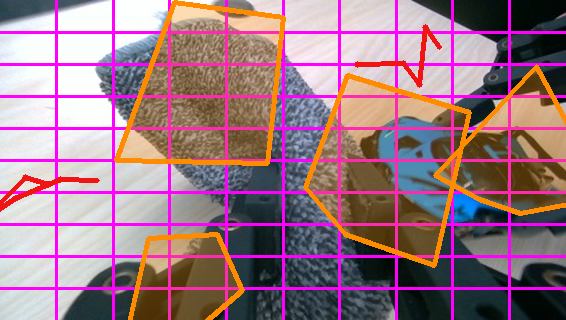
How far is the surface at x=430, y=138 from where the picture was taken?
0.157 m
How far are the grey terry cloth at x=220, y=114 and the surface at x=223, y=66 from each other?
0.017 m
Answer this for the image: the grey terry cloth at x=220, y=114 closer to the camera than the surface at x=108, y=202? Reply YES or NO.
YES
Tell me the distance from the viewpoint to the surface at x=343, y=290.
0.076 m
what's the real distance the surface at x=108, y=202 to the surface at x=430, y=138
0.195 m
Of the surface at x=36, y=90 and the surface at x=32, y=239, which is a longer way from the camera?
the surface at x=36, y=90
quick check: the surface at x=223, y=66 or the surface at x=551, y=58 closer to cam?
the surface at x=223, y=66
